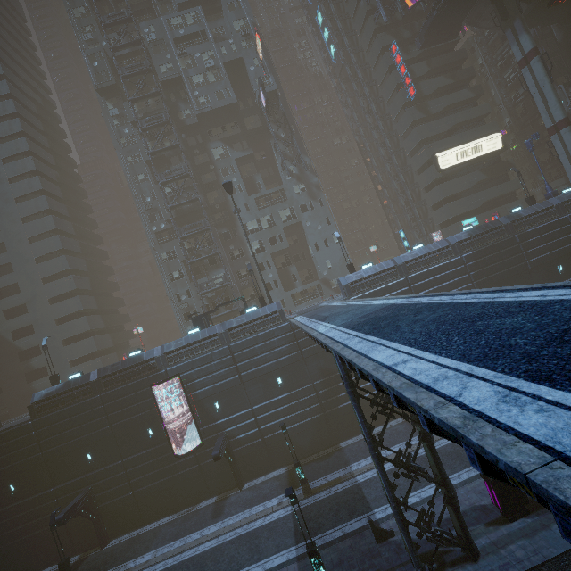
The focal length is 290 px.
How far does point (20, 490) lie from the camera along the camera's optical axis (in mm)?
24406

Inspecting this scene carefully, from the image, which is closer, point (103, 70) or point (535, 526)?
point (535, 526)

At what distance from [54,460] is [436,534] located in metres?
29.6

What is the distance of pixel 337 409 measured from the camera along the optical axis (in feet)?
85.9

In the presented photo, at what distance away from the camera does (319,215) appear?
4212cm

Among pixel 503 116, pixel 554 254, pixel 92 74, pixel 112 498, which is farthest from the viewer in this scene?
pixel 503 116

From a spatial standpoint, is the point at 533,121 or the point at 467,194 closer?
the point at 467,194

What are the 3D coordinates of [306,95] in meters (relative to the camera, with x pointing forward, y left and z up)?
(69.00, -5.07, 46.04)

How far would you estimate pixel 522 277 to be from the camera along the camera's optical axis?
2834cm

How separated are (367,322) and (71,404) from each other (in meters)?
28.1

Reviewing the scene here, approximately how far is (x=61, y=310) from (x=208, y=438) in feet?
96.0

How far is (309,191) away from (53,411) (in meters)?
38.7

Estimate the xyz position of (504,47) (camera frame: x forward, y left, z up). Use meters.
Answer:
(46.06, -35.34, 38.36)

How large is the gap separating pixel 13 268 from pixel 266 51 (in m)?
48.1

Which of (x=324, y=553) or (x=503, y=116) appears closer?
(x=324, y=553)

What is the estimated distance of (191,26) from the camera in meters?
40.0

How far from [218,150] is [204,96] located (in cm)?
682

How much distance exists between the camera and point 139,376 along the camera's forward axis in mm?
25766

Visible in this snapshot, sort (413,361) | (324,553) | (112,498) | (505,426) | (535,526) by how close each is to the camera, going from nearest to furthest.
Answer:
(505,426) < (413,361) < (535,526) < (324,553) < (112,498)

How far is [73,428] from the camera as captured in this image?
2486 cm

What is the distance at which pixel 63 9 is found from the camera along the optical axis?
254 feet

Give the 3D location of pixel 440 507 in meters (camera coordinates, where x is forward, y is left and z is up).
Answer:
(16.06, -8.71, -12.47)

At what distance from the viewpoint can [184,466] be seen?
25078 mm
